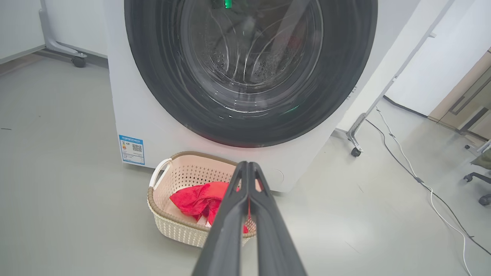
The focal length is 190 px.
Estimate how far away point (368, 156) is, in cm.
118.6
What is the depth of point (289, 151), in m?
0.55
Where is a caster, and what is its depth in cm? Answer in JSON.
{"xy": [79, 60], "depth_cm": 90.7}
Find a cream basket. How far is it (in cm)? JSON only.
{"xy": [191, 169], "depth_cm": 54.9}
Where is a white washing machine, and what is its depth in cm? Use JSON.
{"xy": [236, 71], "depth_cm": 45.0}
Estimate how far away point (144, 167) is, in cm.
59.4
